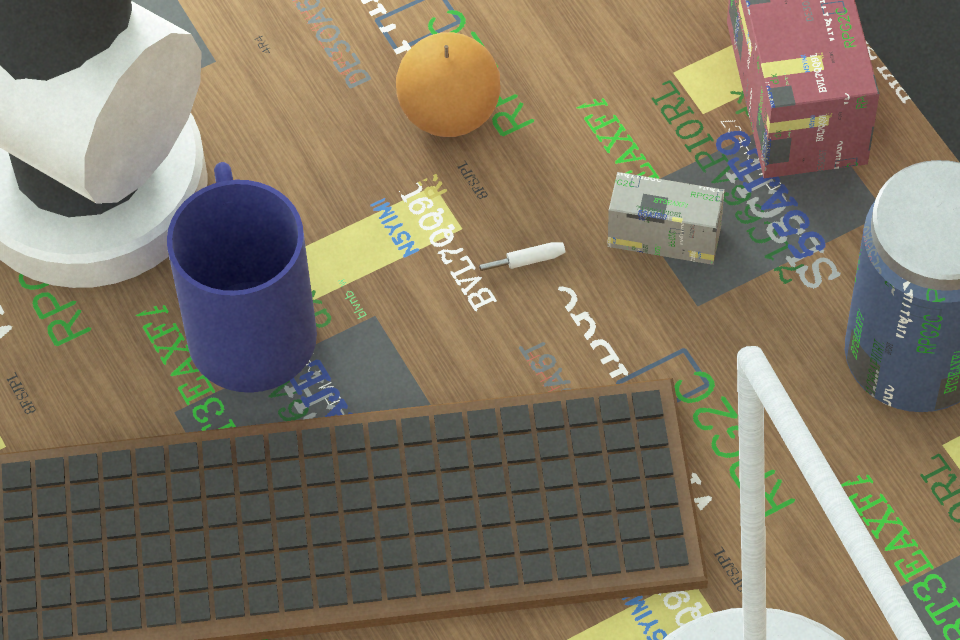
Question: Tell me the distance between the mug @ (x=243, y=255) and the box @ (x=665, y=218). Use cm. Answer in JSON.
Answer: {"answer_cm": 25}

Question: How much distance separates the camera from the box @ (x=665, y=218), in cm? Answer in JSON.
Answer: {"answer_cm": 173}

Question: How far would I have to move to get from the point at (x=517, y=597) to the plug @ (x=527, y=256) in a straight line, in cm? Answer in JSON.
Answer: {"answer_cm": 22}

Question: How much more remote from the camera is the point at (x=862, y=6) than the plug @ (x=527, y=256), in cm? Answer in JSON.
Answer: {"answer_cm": 105}

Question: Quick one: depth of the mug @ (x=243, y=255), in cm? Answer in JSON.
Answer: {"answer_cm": 173}

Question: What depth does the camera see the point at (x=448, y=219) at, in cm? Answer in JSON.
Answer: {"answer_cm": 178}

